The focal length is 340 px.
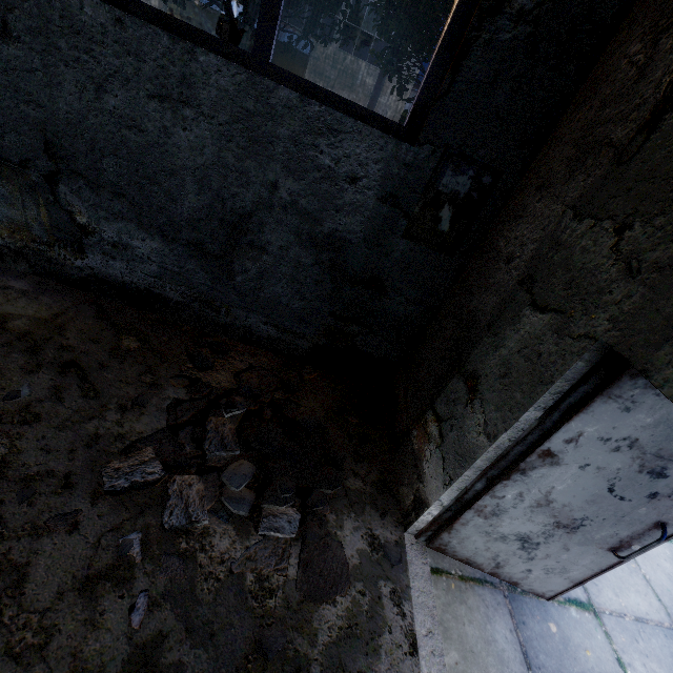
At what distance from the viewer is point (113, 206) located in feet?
10.7

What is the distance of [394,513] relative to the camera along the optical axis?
303 cm

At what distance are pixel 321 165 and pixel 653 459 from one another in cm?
318

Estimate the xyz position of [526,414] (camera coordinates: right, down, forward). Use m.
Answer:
(1.17, 0.48, 2.08)

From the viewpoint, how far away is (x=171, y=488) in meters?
2.42

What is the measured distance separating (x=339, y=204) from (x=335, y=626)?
129 inches

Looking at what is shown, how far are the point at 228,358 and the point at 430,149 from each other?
9.48 feet

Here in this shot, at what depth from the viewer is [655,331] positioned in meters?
1.51

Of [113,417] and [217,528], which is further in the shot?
[113,417]

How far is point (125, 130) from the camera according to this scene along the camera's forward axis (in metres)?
2.90

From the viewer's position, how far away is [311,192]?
3.12 m

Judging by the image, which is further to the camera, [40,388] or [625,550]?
[40,388]

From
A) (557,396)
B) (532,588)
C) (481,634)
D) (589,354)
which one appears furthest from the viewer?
(532,588)

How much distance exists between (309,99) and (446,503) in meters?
3.40

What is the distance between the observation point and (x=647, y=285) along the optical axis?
1.62 meters

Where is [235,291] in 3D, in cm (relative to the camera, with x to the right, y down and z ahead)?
(-112, -49, 371)

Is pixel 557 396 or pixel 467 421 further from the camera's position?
pixel 467 421

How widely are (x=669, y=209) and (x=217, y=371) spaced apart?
142 inches

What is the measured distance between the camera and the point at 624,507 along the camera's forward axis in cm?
223

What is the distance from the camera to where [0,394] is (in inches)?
102

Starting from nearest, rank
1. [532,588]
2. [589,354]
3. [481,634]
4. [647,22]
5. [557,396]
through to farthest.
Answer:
[589,354] < [557,396] < [647,22] < [481,634] < [532,588]

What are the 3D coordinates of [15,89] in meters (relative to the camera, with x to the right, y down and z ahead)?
(-2.65, -2.03, 2.77)

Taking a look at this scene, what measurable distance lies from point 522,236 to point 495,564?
271cm
